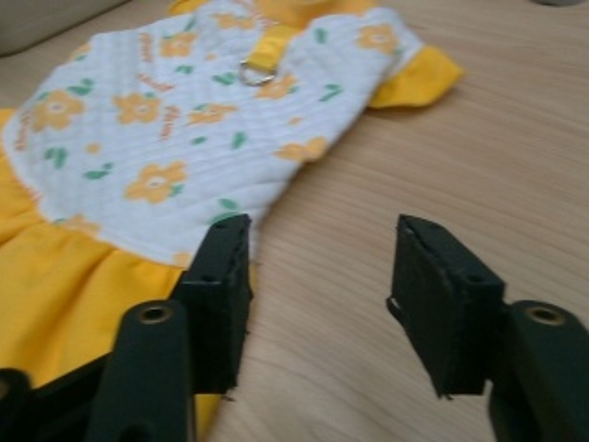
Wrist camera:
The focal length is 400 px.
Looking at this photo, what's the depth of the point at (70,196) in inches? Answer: 8.0
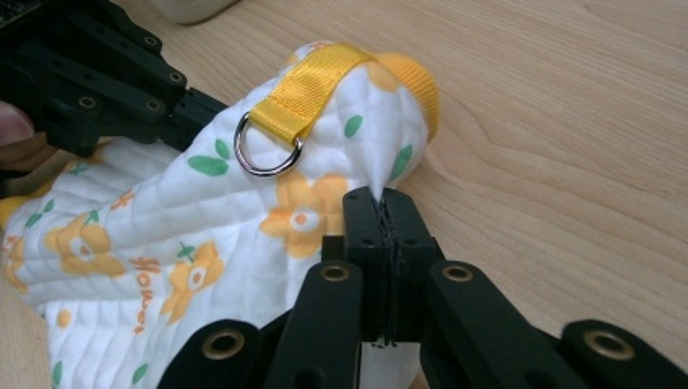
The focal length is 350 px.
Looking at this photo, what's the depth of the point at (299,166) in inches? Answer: 3.7
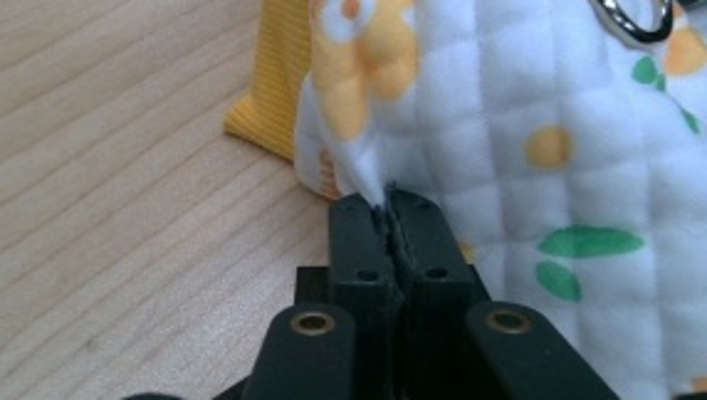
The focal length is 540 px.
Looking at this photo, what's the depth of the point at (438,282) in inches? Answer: 2.8
